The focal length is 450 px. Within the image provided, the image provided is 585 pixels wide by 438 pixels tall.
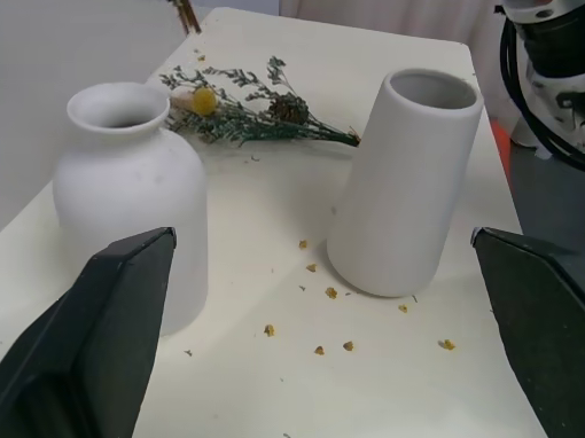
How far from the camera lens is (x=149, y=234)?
92 millimetres

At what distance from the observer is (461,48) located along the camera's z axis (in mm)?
672

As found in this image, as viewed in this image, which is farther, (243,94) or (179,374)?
(243,94)

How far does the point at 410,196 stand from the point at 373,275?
0.209 ft

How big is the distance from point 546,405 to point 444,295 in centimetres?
24.8

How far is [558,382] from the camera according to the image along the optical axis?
7.4 cm

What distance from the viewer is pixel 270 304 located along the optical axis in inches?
11.66

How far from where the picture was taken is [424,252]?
0.284m

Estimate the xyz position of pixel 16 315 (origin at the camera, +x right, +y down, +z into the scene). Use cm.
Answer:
(-16.8, 5.9, 26.8)

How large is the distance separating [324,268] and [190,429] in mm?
139

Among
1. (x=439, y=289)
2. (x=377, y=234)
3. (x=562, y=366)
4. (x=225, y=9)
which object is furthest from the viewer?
(x=225, y=9)

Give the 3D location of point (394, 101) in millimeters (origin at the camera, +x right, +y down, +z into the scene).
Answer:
(53, -62, 237)

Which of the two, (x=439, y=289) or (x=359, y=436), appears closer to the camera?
(x=359, y=436)

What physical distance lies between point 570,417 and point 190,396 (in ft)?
0.692

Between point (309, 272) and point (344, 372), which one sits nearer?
point (344, 372)

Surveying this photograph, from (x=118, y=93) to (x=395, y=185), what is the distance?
0.154 metres

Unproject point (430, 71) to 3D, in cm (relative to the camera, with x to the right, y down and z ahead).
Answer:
(8.1, -8.7, 26.5)

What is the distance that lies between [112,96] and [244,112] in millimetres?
222

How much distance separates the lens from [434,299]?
0.313m

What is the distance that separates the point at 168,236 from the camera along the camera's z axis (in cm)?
9.5

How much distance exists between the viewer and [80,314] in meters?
0.065

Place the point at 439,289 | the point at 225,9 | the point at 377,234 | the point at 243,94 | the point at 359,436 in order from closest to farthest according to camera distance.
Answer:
1. the point at 359,436
2. the point at 377,234
3. the point at 439,289
4. the point at 243,94
5. the point at 225,9

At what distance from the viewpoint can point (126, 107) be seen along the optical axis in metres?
0.216
